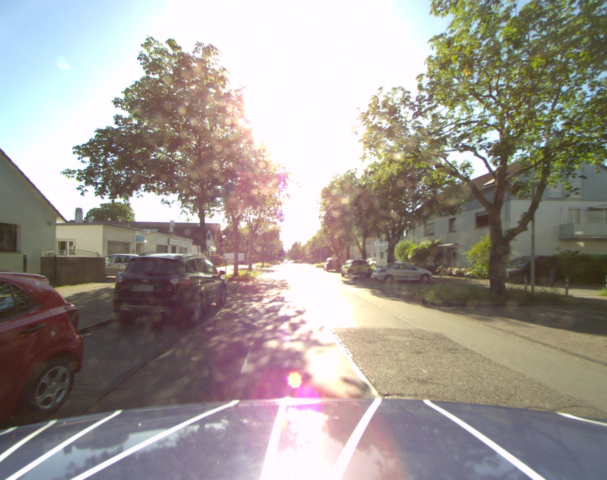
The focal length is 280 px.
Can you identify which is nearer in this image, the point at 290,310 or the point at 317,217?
the point at 290,310

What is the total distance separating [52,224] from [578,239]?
110ft

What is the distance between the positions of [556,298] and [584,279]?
11.3m

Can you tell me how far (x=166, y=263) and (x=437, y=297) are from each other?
9.49 m

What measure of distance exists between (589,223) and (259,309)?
27.0m

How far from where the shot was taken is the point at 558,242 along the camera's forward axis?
72.5 feet

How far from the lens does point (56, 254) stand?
13.8 metres

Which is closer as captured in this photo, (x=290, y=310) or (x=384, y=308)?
(x=290, y=310)

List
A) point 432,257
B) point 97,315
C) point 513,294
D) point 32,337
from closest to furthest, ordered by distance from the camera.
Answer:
1. point 32,337
2. point 97,315
3. point 513,294
4. point 432,257

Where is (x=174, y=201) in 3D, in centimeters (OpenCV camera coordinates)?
(-718, -208, 1499)

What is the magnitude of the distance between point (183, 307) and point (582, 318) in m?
11.3

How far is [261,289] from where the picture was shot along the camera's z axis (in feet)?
48.3

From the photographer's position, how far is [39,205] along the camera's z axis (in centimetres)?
1252

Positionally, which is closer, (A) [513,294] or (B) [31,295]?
(B) [31,295]

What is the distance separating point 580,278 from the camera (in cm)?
1800

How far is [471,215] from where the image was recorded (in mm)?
26064

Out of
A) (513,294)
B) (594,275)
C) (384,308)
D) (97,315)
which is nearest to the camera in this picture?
(97,315)

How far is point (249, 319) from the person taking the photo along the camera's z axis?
745 cm

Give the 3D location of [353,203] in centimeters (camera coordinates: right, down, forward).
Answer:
(387, -279, 2269)

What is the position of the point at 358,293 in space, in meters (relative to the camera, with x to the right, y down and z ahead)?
(2.61, 2.61, 13.48)

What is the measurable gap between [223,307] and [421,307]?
23.4 feet

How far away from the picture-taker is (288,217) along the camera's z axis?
2725 centimetres

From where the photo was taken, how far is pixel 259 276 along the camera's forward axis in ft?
79.2
